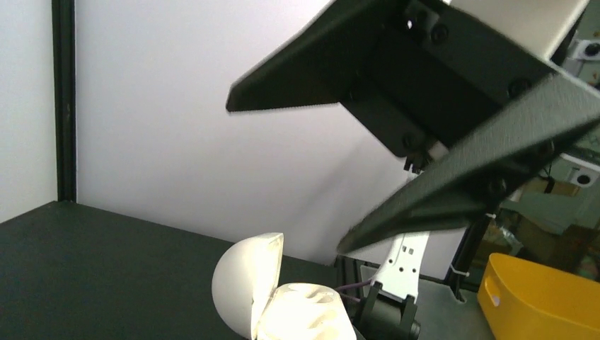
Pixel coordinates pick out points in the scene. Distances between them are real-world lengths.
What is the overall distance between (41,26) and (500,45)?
842mm

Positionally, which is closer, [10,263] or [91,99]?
[10,263]

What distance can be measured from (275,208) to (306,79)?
0.639m

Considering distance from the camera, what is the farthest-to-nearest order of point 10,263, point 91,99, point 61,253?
point 91,99, point 61,253, point 10,263

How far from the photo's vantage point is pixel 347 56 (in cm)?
14.2

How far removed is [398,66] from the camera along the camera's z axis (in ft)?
0.468

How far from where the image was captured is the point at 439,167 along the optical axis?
98 mm

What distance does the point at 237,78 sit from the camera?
683mm

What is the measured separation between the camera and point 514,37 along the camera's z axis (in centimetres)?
11.5

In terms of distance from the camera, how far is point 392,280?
43.1 cm

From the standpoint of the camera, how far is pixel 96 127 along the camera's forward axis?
0.745 m

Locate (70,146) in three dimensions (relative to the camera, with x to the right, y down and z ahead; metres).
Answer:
(-0.569, -0.064, 0.746)

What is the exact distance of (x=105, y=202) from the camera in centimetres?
80.1

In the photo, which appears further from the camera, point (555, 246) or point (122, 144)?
point (555, 246)

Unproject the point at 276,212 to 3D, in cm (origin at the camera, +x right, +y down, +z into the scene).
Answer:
(-6.5, 10.0, 76.4)

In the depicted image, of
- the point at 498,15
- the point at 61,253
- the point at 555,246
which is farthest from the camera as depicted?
the point at 555,246

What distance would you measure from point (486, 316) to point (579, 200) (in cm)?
260.6

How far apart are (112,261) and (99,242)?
0.252 ft

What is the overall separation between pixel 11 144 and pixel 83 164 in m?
0.156

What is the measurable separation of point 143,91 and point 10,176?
1.067 feet

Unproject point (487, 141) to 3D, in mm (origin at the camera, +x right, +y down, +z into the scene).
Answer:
(58, -10, 95)

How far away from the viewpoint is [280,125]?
70.4 centimetres

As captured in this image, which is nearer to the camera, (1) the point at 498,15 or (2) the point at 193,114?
(1) the point at 498,15
